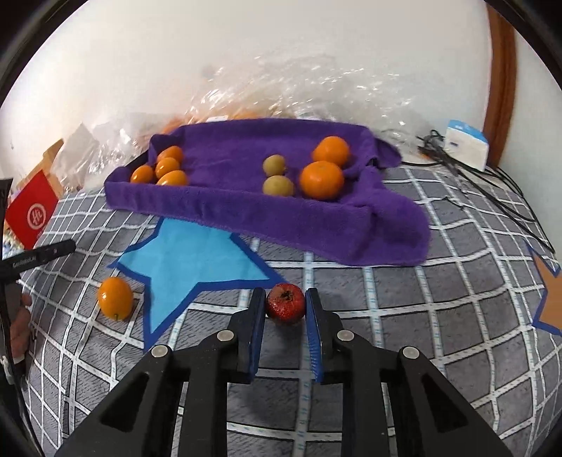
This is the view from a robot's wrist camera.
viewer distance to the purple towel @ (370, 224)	14 cm
